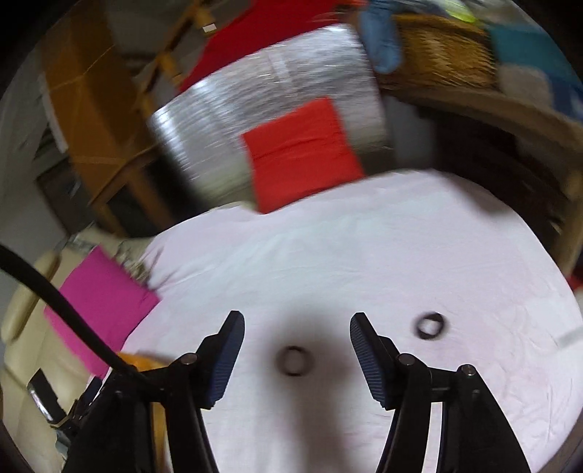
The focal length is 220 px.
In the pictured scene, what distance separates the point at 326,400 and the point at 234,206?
0.66 m

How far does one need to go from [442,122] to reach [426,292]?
0.86 metres

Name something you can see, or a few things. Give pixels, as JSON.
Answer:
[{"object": "larger ring", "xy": [295, 360]}]

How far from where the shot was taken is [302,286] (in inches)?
16.22

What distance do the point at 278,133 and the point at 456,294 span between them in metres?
0.82

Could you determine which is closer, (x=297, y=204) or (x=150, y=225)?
(x=297, y=204)

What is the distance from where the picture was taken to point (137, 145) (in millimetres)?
784

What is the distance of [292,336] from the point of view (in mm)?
340

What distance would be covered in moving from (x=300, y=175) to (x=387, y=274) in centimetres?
54.5

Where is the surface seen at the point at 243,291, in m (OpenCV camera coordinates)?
(-0.111, 0.075, 0.468)

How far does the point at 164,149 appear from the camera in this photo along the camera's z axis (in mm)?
898

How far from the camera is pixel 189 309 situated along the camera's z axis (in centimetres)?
49.9

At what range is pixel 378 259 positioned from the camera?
0.39 m

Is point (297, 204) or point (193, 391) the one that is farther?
point (297, 204)

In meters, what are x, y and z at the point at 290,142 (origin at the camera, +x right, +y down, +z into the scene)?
(-0.016, -0.439, 0.784)

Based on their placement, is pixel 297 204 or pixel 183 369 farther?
pixel 297 204

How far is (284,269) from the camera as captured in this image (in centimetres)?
47.0

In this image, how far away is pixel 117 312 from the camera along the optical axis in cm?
52.1
